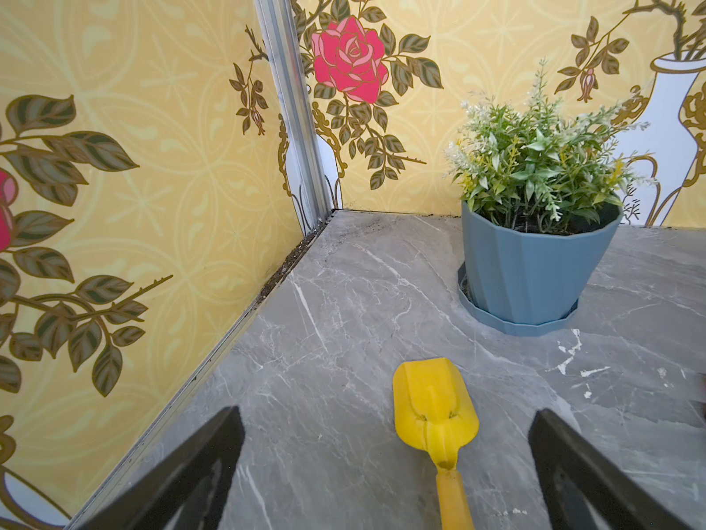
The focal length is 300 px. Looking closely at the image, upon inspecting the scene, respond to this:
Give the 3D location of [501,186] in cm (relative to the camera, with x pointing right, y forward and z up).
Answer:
(12.4, 23.2, 6.1)

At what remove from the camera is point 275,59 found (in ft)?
1.515

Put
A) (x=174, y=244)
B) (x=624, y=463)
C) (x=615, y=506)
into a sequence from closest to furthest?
(x=615, y=506)
(x=624, y=463)
(x=174, y=244)

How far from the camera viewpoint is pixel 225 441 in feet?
0.306

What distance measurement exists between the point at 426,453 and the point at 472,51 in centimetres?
46.5

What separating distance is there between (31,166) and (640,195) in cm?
70.4

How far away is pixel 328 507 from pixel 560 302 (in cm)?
25.2

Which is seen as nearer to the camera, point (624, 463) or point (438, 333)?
point (624, 463)

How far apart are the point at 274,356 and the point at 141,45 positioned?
318mm

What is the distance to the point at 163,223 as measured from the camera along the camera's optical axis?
13.38 inches

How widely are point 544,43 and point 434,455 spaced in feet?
1.550

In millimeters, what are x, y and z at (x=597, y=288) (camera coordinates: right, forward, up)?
(293, 328, -26)

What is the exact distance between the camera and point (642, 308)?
29.7 cm

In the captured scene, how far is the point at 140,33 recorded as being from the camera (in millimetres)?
299

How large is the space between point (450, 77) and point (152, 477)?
50.2cm

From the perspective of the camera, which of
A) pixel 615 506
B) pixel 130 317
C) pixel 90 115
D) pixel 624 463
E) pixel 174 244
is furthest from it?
pixel 174 244

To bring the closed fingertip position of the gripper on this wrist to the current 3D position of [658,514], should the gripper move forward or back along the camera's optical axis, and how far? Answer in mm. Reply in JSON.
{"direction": "back", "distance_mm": 43}

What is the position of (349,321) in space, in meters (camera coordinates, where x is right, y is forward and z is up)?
(-0.002, 0.356, -0.062)

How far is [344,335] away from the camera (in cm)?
34.1

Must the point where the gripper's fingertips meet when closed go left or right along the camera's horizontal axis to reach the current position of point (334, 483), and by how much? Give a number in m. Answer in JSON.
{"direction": "left", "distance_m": 0.022}

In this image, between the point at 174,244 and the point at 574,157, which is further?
the point at 174,244

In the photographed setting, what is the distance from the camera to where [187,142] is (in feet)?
1.165

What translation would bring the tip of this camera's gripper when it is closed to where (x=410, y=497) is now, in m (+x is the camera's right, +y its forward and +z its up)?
(0.033, 0.118, -0.109)

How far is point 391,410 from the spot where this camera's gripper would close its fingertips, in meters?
0.186

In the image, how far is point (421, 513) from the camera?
207 mm

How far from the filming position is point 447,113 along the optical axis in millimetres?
449

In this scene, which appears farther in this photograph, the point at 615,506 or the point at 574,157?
the point at 574,157
